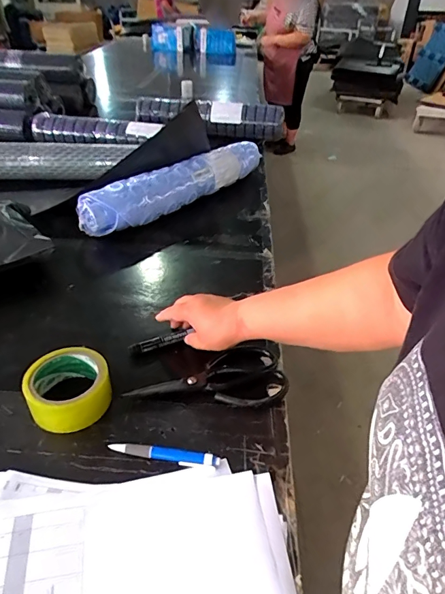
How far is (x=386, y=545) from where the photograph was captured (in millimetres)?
215

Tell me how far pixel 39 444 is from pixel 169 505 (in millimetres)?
170

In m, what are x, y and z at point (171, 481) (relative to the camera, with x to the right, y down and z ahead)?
(-0.055, 0.198, 0.447)

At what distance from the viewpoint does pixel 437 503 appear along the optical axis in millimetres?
190

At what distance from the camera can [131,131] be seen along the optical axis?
120.6 centimetres

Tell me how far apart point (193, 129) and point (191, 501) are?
0.906m

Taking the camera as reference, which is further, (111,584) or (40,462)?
(40,462)

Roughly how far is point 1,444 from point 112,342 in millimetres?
200

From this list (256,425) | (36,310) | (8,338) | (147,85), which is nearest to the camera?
(256,425)

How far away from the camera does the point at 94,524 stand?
0.407 metres

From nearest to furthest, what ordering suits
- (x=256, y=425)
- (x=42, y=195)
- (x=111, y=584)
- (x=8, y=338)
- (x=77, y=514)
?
(x=111, y=584) < (x=77, y=514) < (x=256, y=425) < (x=8, y=338) < (x=42, y=195)

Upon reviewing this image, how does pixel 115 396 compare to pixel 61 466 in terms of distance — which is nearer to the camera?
pixel 61 466

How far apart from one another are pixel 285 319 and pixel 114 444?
0.244m

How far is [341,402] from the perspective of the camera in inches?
58.84

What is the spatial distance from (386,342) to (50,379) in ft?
1.349

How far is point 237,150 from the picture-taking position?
42.07 inches

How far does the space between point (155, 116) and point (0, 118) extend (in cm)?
47.9

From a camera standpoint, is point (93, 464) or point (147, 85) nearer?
point (93, 464)

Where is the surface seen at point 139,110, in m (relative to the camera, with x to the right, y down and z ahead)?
(-0.290, -0.647, 1.442)

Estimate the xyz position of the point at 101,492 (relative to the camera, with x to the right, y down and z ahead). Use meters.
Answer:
(-0.126, 0.203, 0.431)

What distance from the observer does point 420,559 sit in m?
0.185

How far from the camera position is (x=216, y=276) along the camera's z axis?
0.764m

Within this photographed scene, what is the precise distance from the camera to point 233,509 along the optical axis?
43.1cm
